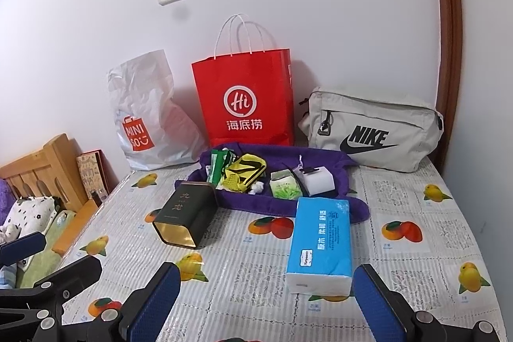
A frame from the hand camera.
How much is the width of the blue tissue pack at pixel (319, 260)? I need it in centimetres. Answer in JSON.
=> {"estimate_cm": 8.5}
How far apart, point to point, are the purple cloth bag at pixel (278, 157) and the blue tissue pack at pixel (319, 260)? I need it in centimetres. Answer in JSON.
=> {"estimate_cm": 36.4}
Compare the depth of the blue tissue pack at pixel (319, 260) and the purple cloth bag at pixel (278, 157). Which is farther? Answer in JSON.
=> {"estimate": "purple cloth bag"}
